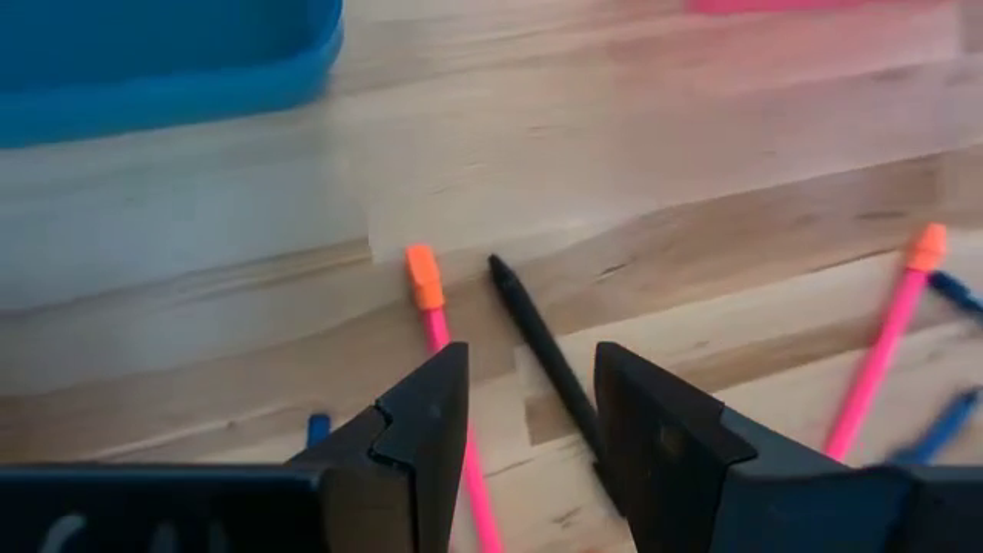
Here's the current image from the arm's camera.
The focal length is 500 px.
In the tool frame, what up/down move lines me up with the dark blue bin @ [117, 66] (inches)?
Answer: up 2.6 inches
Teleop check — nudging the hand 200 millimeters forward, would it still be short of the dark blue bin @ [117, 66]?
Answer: no
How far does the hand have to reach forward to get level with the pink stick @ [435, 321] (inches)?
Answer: 3.2 inches
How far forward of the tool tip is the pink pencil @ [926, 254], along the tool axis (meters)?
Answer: 0.139 meters
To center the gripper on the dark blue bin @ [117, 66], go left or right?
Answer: left
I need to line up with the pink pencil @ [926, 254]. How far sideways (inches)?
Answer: right 8.0 inches
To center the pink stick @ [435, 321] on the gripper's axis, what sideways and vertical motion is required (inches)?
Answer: left 1.3 inches; down 1.0 inches
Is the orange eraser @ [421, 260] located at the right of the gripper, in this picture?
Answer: no
